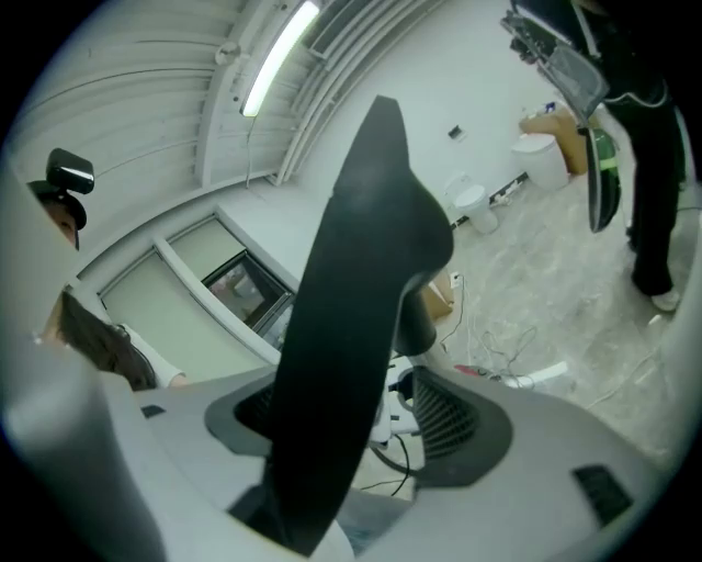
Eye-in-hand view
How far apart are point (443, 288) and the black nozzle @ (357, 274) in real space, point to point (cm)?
143 cm
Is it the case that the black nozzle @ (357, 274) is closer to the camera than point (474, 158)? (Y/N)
Y
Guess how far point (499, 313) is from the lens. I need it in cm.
87 cm
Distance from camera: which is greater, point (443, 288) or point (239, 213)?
point (239, 213)
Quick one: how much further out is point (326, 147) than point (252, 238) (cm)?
34 cm
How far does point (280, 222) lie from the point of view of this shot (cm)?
206 cm
